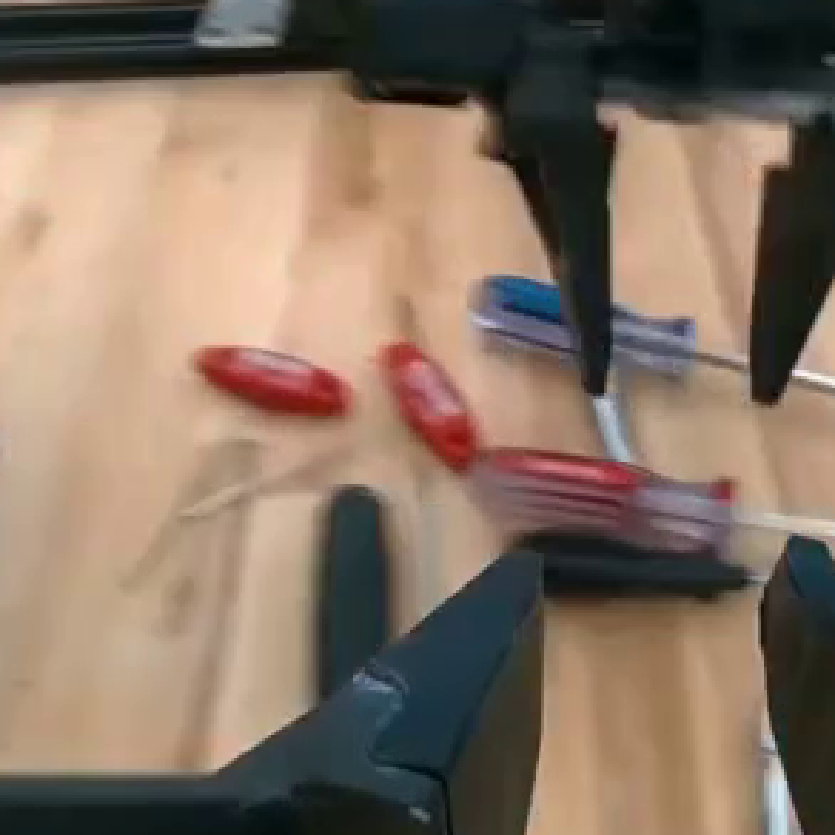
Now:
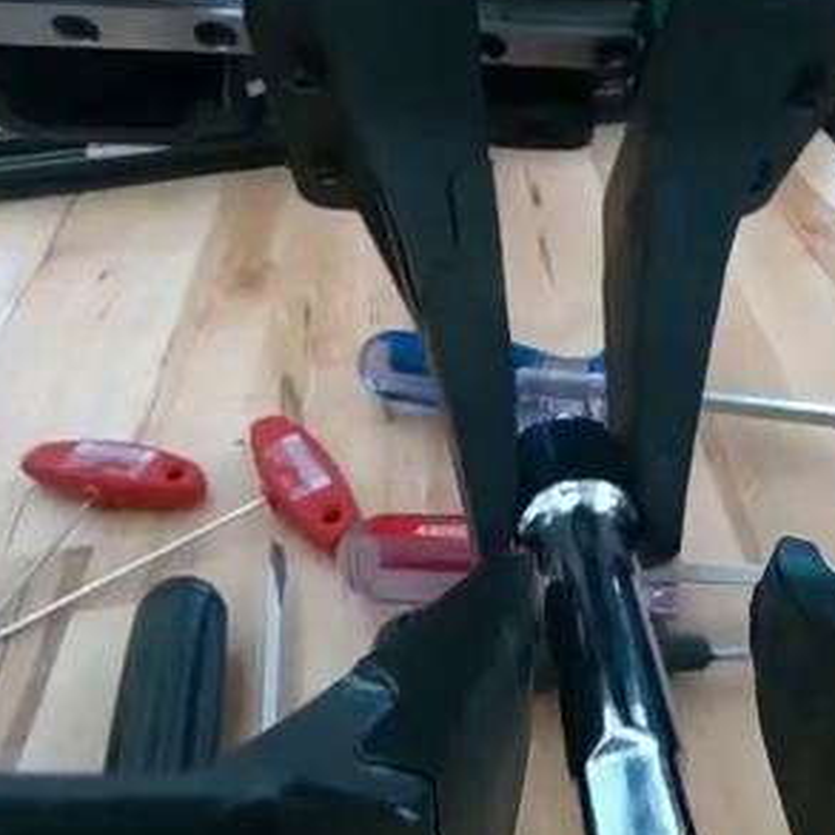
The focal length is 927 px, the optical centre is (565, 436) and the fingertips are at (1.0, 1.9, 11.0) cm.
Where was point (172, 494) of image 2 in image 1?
[326, 405]
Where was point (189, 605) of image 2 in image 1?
[359, 509]
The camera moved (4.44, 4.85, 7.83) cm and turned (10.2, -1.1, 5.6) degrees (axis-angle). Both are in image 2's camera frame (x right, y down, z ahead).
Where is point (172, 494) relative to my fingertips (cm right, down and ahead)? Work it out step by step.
In image 1: (326, 405)
Lens distortion: small
Without the rotation = (326, 405) rotated by (-10.2, 1.1, -5.6) degrees = (348, 593)
Shift in x = 348 − 172 = 176 px
Pixels from centre = 348 − 565 = -217 px
Depth = (focal length × move right − pixels from centre × move ahead) / shift = (927 × 4.44 − (-217) × 7.83) / 176 = (4115.88 − (-1699.11)) / 176 = 5814.99 / 176 = 33.0 cm
Right of the camera ≈ -14.2 cm
Down from the camera ≈ 2.1 cm
From the fingertips = (right, down, depth) − fingertips = (-14.2, 2.1, 33.0) − (1.0, 1.9, 11.0) = (-15.2, 0.2, 22.0) cm
Between the fingers? no
